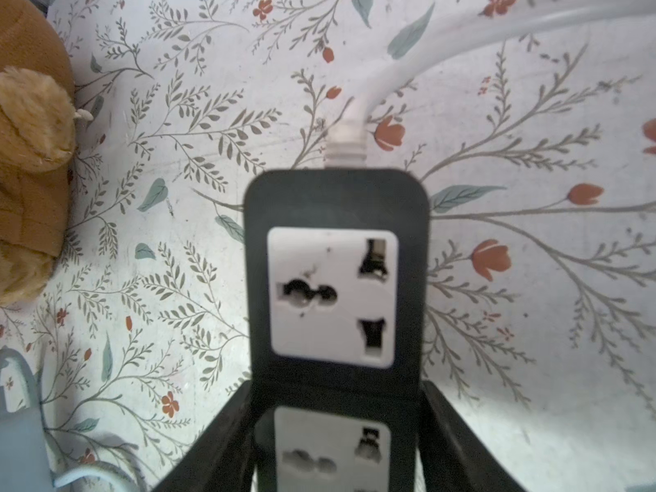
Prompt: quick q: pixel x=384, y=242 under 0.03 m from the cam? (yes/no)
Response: no

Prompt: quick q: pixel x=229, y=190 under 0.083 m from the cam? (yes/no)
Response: no

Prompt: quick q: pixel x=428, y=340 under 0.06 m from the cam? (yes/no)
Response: no

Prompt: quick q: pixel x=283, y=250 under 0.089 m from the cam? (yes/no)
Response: yes

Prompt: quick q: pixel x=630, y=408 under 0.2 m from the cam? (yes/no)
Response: yes

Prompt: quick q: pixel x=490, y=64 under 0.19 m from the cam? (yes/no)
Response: yes

